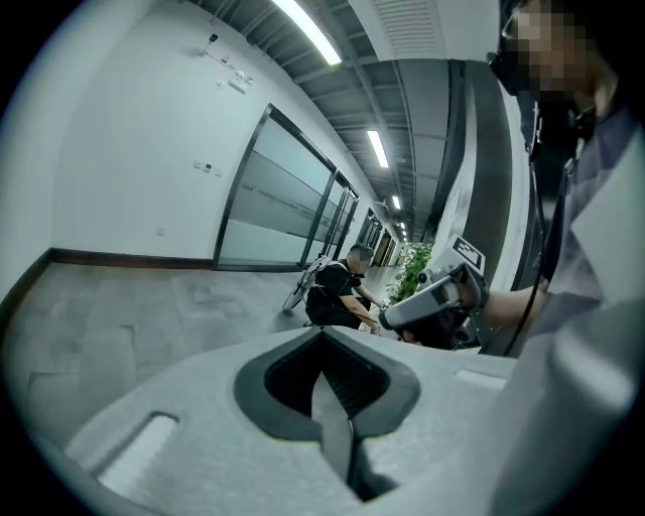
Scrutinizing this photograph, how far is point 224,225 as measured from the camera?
190.0 centimetres

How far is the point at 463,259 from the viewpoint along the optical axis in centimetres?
16.7

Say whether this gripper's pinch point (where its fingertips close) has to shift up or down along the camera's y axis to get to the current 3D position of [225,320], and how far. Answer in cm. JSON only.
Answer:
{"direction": "down", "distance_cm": 57.5}

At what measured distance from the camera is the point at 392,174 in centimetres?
377.4

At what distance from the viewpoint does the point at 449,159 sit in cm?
192.8

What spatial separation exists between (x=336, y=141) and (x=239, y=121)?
2.227 metres

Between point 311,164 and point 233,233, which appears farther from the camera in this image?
point 311,164

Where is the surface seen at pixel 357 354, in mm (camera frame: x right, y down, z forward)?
(17, 49, 65)

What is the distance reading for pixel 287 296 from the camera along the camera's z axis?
7.184 feet

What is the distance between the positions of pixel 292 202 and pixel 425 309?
9.548 ft

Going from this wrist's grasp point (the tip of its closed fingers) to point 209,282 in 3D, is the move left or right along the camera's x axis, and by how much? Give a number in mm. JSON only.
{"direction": "left", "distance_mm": 1425}

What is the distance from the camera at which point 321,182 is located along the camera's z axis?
319.5 cm

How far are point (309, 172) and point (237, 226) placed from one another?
1.748 metres

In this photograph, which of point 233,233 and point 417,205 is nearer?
point 233,233

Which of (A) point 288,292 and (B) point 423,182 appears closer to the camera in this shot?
(A) point 288,292

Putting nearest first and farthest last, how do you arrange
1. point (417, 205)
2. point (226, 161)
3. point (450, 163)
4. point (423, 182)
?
1. point (226, 161)
2. point (450, 163)
3. point (423, 182)
4. point (417, 205)

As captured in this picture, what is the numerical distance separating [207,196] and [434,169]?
3.824 m

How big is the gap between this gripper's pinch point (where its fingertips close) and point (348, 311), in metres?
1.161

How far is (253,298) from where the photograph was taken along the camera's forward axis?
5.755 feet

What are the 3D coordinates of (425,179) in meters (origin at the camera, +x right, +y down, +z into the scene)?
(2.299, -1.637, 2.811)

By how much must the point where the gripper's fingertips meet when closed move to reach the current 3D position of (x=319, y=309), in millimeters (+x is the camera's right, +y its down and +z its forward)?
(-30, 445, 1176)

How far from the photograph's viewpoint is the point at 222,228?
1.891 m

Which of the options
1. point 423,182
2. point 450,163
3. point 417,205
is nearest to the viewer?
point 450,163

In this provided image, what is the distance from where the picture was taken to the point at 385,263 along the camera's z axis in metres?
4.252

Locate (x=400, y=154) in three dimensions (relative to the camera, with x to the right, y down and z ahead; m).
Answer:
(1.693, -2.141, 2.744)

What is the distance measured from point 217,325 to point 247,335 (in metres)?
0.284

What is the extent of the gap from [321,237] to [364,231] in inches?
66.26
